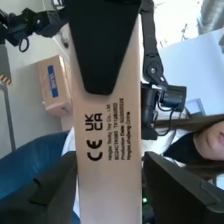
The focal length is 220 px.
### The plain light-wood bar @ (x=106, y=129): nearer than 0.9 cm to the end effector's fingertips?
Nope.

